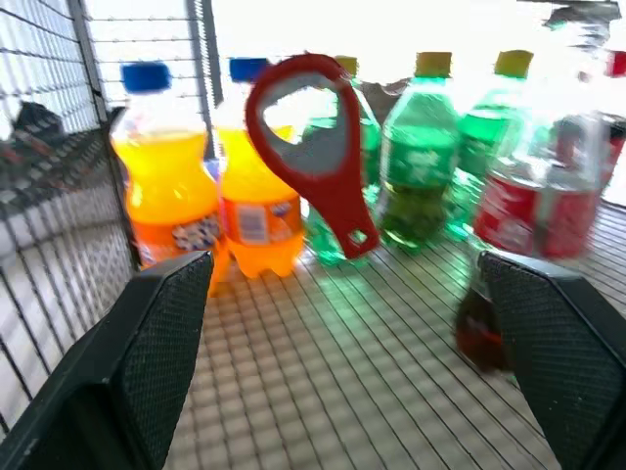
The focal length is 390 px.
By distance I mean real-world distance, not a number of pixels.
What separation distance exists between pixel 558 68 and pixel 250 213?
0.203 metres

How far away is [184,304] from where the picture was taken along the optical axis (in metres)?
0.081

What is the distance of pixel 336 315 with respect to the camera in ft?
0.914

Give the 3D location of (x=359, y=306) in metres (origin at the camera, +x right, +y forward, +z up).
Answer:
(0.034, 0.289, -0.054)

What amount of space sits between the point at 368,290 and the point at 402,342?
0.213 ft

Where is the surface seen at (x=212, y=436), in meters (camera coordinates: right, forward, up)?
(-0.050, 0.189, -0.100)

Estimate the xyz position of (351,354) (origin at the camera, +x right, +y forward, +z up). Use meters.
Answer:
(0.024, 0.241, -0.075)

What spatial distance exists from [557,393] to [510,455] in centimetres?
13.6

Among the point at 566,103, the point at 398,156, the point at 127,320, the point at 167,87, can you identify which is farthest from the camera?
the point at 398,156

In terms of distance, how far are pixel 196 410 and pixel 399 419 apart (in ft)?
0.351

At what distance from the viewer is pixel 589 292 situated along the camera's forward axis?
2.82 inches

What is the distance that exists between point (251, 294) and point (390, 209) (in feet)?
0.482

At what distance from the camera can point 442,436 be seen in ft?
0.617

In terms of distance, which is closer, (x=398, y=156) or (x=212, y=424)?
(x=212, y=424)

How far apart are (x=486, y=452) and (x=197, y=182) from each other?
0.224 m

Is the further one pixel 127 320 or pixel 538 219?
pixel 538 219

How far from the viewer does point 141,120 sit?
237 mm

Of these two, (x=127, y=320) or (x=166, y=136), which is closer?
(x=127, y=320)

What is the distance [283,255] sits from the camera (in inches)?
12.23

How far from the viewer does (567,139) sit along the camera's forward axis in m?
0.180

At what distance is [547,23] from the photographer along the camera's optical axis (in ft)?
0.567

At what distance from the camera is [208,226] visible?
266mm

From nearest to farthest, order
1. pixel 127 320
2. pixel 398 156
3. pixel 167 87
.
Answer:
pixel 127 320, pixel 167 87, pixel 398 156
